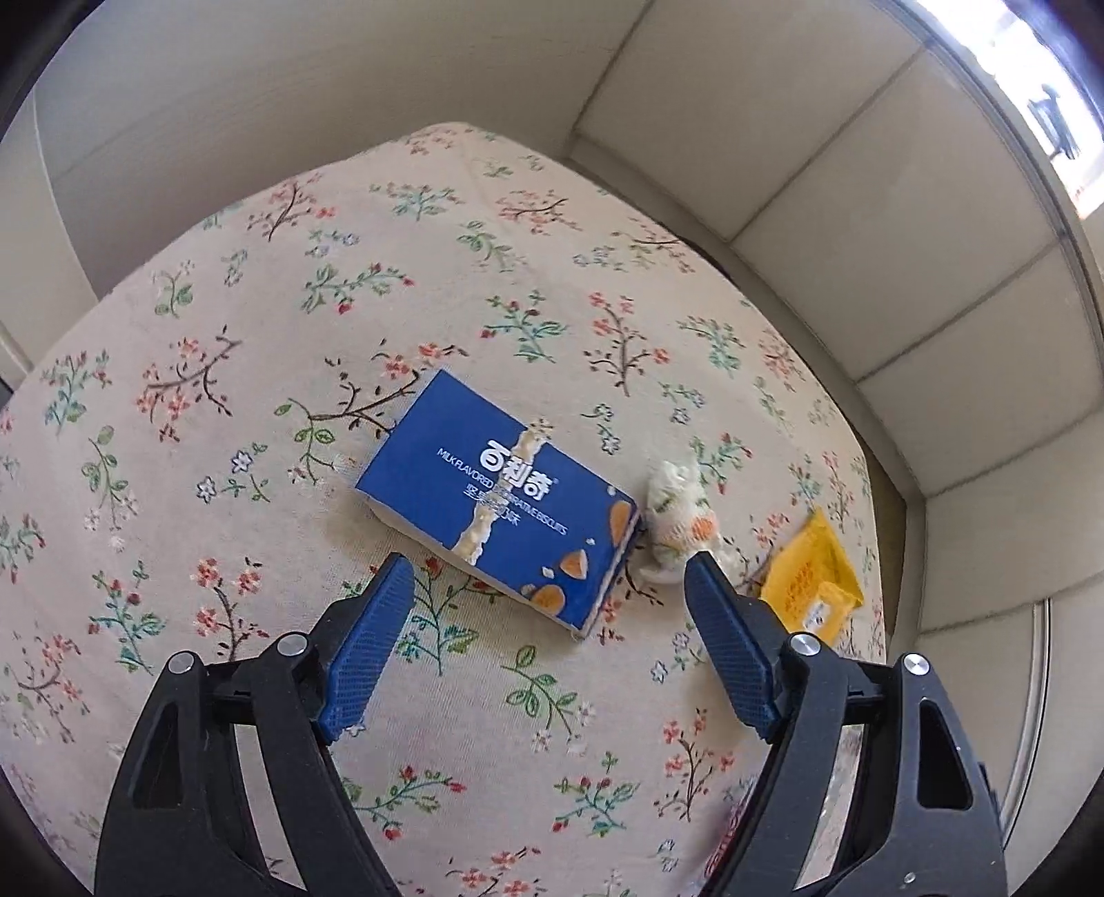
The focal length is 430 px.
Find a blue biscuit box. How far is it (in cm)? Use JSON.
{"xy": [477, 484], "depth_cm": 14.6}
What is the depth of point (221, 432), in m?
0.13
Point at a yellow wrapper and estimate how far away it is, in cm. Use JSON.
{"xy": [811, 586], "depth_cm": 20.2}
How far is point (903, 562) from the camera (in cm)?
76.2
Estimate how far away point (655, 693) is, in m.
0.16
